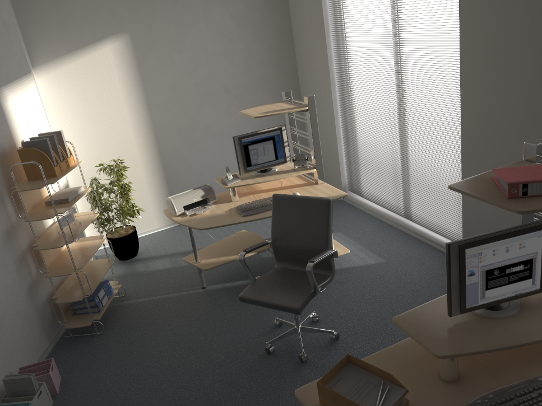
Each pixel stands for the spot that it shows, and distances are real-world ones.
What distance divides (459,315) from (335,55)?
12.7 feet

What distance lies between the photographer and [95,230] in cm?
584

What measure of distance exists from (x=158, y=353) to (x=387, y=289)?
1.94 metres

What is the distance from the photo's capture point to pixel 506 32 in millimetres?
3341

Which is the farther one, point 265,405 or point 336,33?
point 336,33

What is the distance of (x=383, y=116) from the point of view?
502 centimetres

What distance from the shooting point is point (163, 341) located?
4020 mm

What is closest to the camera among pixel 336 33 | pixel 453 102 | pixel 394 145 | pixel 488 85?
pixel 488 85

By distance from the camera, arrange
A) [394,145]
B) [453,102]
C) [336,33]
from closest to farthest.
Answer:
[453,102]
[394,145]
[336,33]

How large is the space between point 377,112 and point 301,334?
247 cm

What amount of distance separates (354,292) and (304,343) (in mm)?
752

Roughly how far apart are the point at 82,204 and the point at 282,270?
3.00 m

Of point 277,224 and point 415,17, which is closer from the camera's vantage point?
point 277,224

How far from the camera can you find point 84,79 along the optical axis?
210 inches

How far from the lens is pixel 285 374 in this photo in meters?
3.45

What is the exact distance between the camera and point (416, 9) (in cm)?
413

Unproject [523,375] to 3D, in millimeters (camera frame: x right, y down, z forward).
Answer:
(1090, 744, 2155)

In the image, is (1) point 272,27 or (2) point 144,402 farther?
(1) point 272,27

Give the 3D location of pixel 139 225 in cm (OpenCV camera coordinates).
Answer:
(-160, 28, 604)

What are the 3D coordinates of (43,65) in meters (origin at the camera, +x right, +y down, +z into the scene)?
(-2.36, -1.43, 5.14)

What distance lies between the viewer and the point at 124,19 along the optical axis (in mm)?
5324

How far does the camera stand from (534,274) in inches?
89.5

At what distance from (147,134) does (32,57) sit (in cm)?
140
